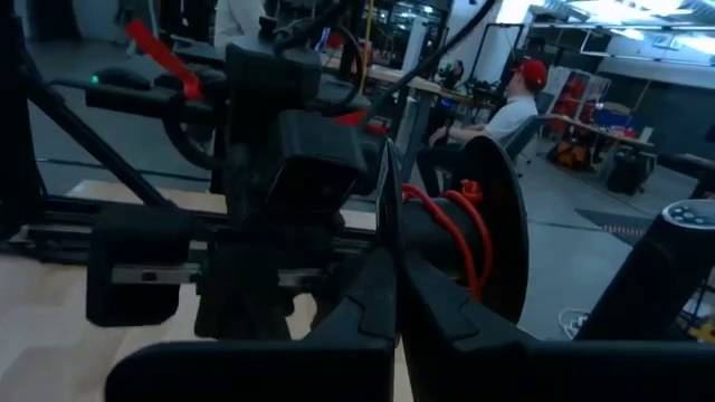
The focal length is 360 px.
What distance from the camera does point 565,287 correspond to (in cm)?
245.6

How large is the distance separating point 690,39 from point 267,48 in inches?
248.78

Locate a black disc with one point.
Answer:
(502,225)

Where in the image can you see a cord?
(457, 229)

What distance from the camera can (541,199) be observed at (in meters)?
4.153

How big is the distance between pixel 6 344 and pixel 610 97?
6620 mm

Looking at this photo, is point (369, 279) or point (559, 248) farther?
point (559, 248)

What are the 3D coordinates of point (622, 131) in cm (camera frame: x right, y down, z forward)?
(371.2, -101.8, 509.1)

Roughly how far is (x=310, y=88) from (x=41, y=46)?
235.68 inches

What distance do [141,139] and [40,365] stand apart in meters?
3.190

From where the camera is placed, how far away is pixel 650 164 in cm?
479.7

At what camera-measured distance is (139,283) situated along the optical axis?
0.168m

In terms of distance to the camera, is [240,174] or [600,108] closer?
[240,174]

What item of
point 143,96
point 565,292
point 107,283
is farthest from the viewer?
point 565,292

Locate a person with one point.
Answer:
(514, 107)

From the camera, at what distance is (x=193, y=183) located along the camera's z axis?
8.467 feet

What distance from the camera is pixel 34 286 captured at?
446 millimetres

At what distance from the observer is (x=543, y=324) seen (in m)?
2.022

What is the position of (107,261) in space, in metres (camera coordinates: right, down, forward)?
(-0.109, 0.025, 0.155)

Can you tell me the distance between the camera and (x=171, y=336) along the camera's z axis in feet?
1.399
